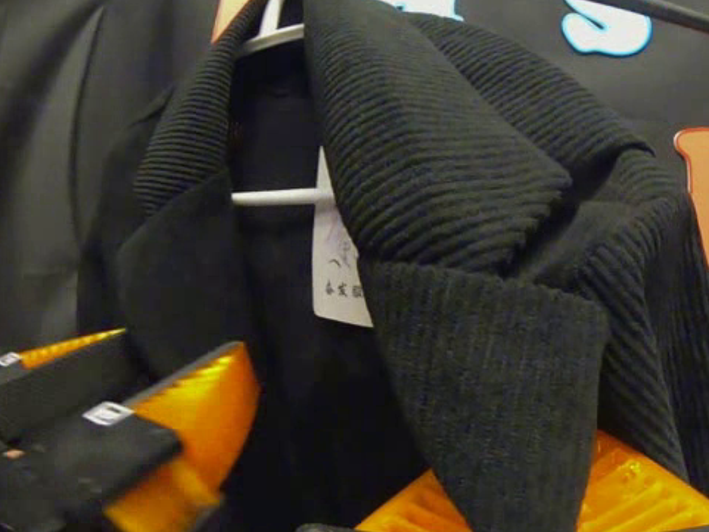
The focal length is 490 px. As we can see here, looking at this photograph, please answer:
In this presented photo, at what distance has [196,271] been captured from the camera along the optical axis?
257 mm

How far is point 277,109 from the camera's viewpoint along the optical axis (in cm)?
28.1

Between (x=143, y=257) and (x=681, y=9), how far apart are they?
1.505 feet

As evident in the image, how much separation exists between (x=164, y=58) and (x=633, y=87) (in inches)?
41.40

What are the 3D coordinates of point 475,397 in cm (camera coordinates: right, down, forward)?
(2.5, 3.4, 9.9)

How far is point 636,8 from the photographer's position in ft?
0.907

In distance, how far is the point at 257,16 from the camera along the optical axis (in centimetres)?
27.2

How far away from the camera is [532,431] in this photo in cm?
9.3

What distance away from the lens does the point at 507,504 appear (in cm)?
8.4

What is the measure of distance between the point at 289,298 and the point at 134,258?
3.77 inches

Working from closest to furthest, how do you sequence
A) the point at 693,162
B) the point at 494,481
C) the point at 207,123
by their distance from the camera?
the point at 494,481
the point at 207,123
the point at 693,162

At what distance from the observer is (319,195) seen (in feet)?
0.852

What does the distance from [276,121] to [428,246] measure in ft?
0.663

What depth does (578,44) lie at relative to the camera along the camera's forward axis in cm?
75.5

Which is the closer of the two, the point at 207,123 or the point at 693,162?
the point at 207,123

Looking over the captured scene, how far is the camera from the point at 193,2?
0.928 meters

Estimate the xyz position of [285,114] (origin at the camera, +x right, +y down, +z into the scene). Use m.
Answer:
(-0.048, -0.102, 0.280)

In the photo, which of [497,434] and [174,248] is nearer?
[497,434]

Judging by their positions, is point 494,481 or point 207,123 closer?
point 494,481

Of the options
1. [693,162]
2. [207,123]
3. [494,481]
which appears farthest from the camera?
[693,162]

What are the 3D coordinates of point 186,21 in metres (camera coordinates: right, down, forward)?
(-0.454, -0.597, 0.934)

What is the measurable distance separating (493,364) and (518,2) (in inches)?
37.61

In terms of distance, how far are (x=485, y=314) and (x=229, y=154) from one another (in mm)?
220
